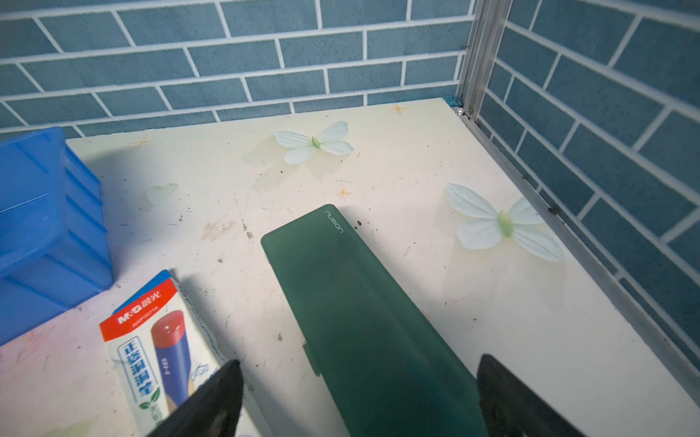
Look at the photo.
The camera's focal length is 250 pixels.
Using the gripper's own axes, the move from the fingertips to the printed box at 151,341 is 13.4 cm left, 4.8 cm down and 4.9 cm forward.
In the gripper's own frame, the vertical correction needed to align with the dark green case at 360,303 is 3.3 cm down.
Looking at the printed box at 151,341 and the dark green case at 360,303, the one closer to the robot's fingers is the dark green case.
